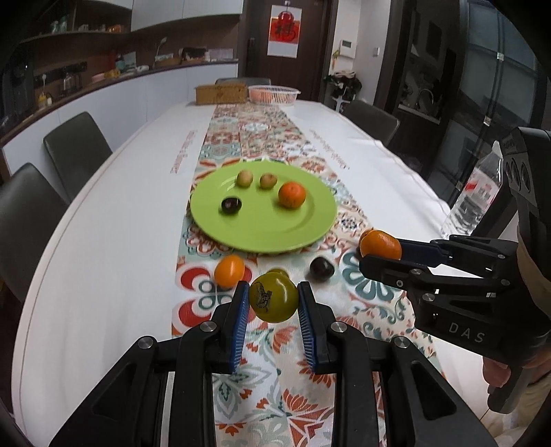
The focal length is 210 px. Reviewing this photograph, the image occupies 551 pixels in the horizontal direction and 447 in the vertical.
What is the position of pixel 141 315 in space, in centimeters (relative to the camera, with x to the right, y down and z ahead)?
(-14.3, 8.9, 18.4)

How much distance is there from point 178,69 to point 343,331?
207.8cm

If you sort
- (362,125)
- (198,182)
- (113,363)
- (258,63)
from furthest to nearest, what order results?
1. (258,63)
2. (362,125)
3. (198,182)
4. (113,363)

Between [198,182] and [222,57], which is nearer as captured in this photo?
[198,182]

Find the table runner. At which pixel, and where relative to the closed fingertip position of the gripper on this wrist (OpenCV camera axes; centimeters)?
(265, 389), offset (-0.6, 10.3, 2.1)

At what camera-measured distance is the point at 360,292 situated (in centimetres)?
23.0

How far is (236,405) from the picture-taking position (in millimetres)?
138

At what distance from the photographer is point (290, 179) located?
14.33 inches

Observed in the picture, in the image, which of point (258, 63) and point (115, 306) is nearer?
point (115, 306)

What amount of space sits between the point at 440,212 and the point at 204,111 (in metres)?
0.897

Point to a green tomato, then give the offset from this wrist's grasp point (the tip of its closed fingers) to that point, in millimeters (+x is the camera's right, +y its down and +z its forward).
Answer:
(274, 297), offset (1, -2, -25)

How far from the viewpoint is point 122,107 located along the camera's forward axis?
1032mm

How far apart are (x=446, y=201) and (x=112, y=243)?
169.4 centimetres

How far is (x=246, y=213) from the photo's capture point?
0.303 metres

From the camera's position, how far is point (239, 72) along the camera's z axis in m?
1.518

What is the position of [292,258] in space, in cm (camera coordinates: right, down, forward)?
(2.4, 3.1, 25.9)

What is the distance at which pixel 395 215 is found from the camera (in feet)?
1.131

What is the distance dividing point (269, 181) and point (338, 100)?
2.056 metres

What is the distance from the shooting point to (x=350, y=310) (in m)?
0.213
